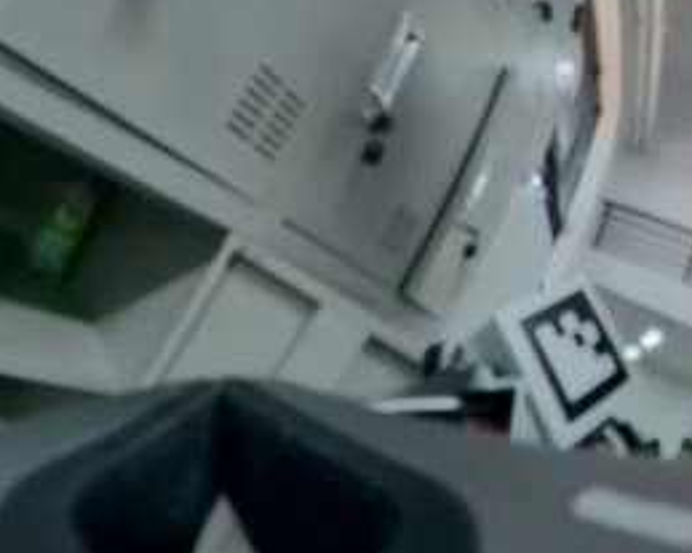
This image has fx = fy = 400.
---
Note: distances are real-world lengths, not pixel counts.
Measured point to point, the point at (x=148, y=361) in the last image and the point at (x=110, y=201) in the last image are 11 inches apart.
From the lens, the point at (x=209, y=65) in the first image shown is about 10 inches away.
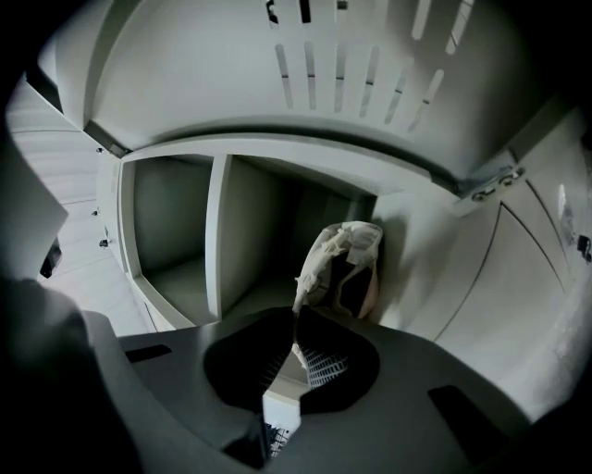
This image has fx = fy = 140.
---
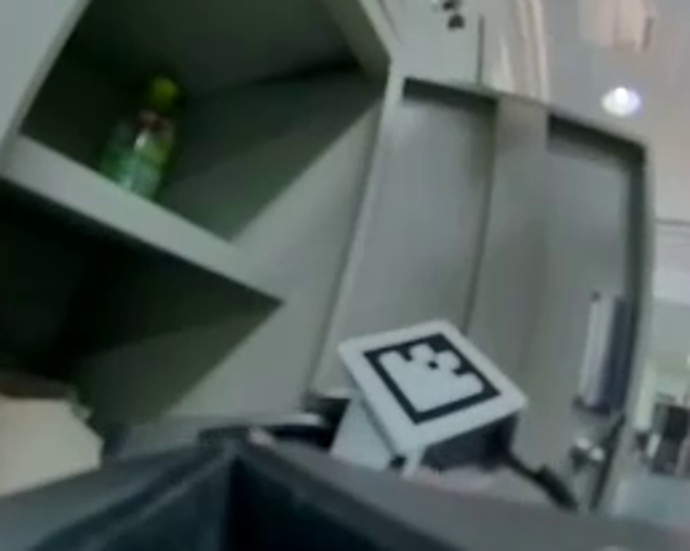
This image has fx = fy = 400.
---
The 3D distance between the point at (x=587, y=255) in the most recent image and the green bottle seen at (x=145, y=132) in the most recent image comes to 17 inches.
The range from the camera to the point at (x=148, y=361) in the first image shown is 14 inches.
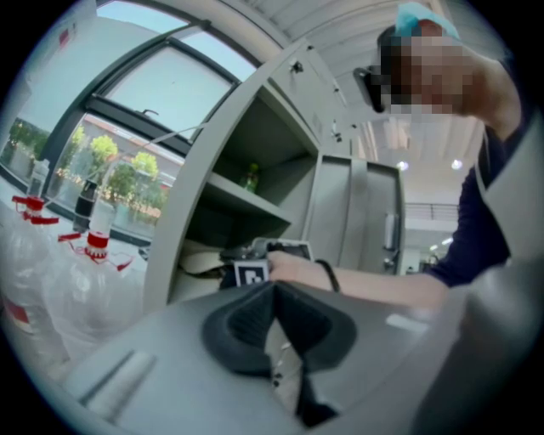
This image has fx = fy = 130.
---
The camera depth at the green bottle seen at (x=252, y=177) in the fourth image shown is 18 inches.
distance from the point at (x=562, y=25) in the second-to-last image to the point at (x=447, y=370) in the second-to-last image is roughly 221 inches
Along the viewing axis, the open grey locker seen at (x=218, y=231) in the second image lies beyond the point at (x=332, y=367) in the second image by 4 inches.
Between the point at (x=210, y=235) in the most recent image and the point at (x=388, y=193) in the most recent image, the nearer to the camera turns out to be the point at (x=388, y=193) in the most recent image.
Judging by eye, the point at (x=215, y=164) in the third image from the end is 5 inches from the camera.
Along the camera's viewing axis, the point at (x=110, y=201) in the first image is 19 inches out.
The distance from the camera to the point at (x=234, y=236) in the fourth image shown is 22 inches.
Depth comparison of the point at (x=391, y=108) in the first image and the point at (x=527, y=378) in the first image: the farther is the point at (x=391, y=108) in the first image.
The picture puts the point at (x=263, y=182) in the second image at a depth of 10 inches.
